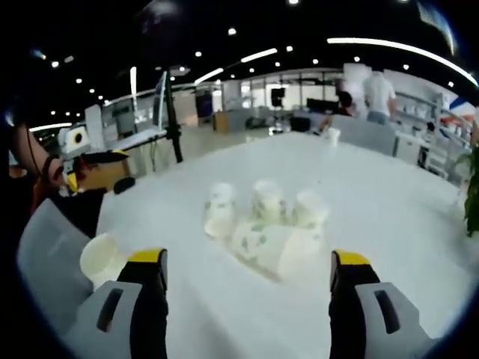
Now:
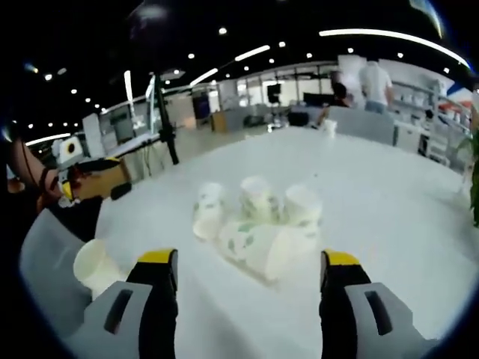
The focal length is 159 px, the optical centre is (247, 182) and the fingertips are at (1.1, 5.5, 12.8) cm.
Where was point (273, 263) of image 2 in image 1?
[285, 262]
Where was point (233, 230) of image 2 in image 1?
[246, 229]
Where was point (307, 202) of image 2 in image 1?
[315, 206]
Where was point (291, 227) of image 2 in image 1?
[301, 229]
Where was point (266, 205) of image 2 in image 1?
[276, 207]
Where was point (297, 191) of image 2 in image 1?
[308, 196]
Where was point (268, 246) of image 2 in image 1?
[281, 245]
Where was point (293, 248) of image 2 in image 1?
[302, 249]
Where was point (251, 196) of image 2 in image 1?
[263, 198]
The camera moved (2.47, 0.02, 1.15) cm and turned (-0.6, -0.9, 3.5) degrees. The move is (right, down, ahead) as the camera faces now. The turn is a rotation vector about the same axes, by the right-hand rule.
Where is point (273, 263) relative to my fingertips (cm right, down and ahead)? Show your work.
Match in image 1: (285, 262)
Lens distortion: too large to triangulate
Depth by eye ≈ 16.0 cm
Right of the camera ≈ 2.9 cm
Down from the camera ≈ 9.1 cm
Offset = (right, down, depth) − fingertips = (2.9, 9.1, 16.0) − (1.1, 5.5, 12.8) = (1.8, 3.6, 3.2) cm
Is that point where the fingertips would close? no
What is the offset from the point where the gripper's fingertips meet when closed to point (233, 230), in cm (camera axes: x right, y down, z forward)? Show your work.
Match in image 1: (246, 229)
Lens distortion: too large to triangulate
Depth by eye ≈ 19.6 cm
Right of the camera ≈ -1.8 cm
Down from the camera ≈ 6.2 cm
Offset = (right, down, depth) − fingertips = (-1.8, 6.2, 19.6) − (1.1, 5.5, 12.8) = (-2.9, 0.7, 6.8) cm
Is that point where the fingertips would close? no
